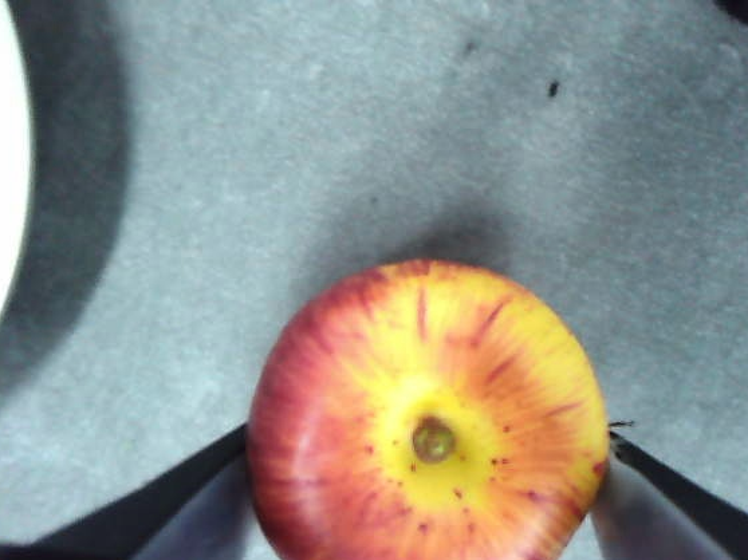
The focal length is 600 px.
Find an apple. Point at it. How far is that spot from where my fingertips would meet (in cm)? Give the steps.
Where the fingertips would meet: pixel (427, 436), depth ≈ 13.4 cm
Apple: pixel (426, 432), depth ≈ 9.8 cm
Ahead = object depth - fingertip depth = 9.8 - 13.4 = -3.6 cm
Right of the fingertips ≈ 0.0 cm
Down from the fingertips ≈ -0.8 cm
Total distance = √(ahead² + right² + down²) = √((-3.6)² + 0.0² + (-0.8)²) = 3.7 cm
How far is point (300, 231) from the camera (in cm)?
16.1
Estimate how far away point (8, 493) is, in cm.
16.2
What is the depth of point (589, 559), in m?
0.17
